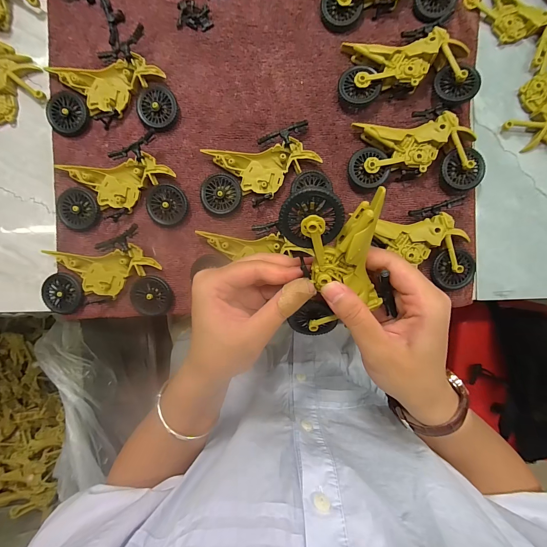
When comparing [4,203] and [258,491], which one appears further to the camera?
[4,203]

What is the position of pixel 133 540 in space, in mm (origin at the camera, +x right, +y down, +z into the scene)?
(-89, 170, 183)

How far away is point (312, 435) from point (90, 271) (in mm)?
252

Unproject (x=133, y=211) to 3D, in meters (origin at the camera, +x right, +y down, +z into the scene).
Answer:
(-0.132, -0.058, 0.275)

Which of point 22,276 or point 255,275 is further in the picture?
point 22,276

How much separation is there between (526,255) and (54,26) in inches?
19.38

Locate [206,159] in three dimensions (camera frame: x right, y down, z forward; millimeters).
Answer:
(-63, -106, 274)

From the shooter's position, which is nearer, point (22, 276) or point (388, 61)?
point (388, 61)

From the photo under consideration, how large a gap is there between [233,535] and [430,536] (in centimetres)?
11.5

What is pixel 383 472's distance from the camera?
215 millimetres

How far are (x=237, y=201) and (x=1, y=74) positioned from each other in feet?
0.800

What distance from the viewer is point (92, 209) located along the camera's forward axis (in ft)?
0.889

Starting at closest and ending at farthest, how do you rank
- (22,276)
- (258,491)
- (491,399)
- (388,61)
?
1. (258,491)
2. (388,61)
3. (22,276)
4. (491,399)

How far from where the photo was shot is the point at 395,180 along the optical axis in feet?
0.899

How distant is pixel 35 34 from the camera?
0.276 metres

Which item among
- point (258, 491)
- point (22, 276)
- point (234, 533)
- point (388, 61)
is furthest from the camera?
point (22, 276)

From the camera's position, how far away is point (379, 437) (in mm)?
250

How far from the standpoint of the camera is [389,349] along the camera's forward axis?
18.0cm

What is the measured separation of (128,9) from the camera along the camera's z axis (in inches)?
10.69

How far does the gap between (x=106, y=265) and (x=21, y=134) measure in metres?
0.152

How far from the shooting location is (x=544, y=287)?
277mm

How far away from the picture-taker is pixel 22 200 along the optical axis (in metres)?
0.282
